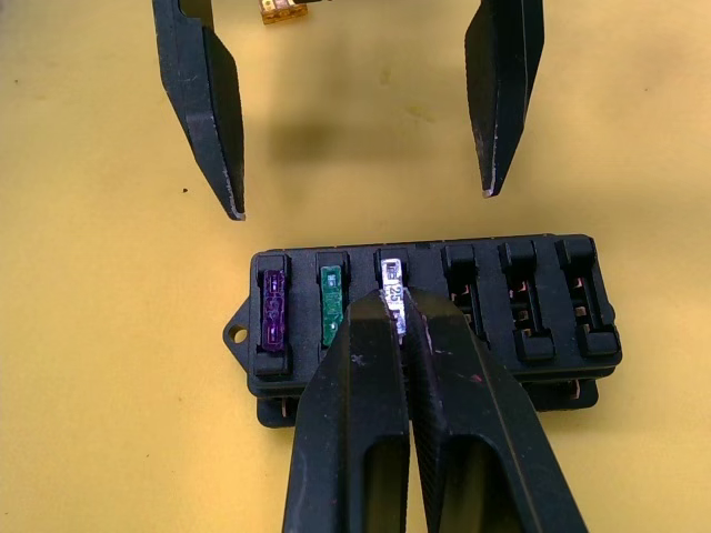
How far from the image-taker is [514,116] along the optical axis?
115 mm

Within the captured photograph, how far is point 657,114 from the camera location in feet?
0.530

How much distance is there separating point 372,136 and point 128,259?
0.095m

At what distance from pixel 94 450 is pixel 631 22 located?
0.822 ft

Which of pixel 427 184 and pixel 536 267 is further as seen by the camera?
pixel 427 184

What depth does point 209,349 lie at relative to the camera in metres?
0.134

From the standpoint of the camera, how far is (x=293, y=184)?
0.152 metres

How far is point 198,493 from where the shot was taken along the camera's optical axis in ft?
0.397

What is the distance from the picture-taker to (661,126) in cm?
16.0

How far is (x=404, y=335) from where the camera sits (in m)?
0.092

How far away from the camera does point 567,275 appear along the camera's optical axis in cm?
11.5

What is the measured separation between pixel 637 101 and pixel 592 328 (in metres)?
0.108

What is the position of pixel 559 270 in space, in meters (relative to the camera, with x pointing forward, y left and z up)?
(0.115, -0.054, 0.000)

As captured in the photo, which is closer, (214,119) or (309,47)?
(214,119)

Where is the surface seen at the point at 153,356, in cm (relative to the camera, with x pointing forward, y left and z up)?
(13.3, 6.2, -2.7)

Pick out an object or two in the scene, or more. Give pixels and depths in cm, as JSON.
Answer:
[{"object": "purple fuse", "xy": [274, 317], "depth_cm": 10.9}, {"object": "green fuse", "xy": [330, 305], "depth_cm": 11.0}]

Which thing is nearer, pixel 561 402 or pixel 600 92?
pixel 561 402

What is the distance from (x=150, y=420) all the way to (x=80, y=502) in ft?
0.089
